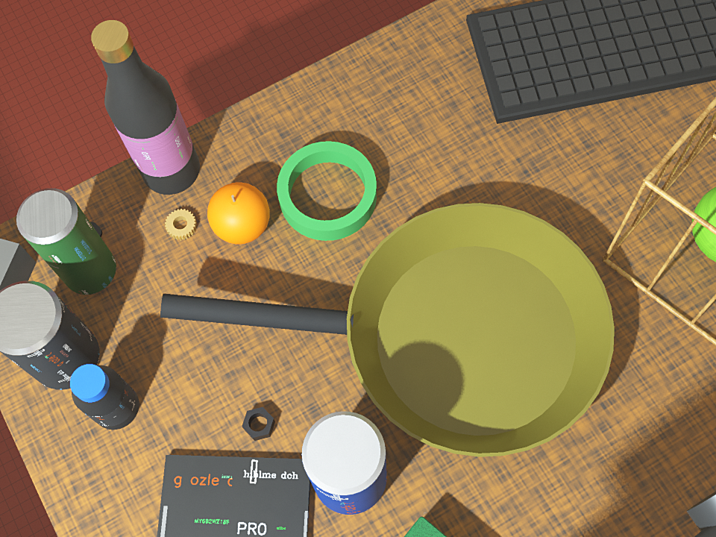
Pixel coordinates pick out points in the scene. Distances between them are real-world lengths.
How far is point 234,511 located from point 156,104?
1.191 ft

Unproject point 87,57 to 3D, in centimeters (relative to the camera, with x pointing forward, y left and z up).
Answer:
(206.3, 56.8, 44.3)

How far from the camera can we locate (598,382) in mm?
862

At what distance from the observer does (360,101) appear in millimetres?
1025

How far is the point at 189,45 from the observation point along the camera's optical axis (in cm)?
206.5

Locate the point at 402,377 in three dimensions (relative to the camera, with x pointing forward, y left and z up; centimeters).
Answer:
(91.0, -4.1, -10.1)

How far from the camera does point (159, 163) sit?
0.931 meters

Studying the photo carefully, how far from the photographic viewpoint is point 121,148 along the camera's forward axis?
1.980 meters

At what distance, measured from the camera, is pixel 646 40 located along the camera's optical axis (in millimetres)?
1020

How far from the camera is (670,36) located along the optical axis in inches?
40.32

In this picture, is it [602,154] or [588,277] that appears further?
[602,154]

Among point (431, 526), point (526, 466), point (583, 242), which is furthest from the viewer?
point (583, 242)

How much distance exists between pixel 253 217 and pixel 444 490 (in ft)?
1.009

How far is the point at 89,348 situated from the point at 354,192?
0.298 m

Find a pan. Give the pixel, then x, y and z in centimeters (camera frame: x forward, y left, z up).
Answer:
(462, 328), at (92.6, -9.9, -5.7)

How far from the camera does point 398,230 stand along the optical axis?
0.920 meters

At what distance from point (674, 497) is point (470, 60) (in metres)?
0.484

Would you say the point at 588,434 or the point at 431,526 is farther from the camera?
the point at 588,434
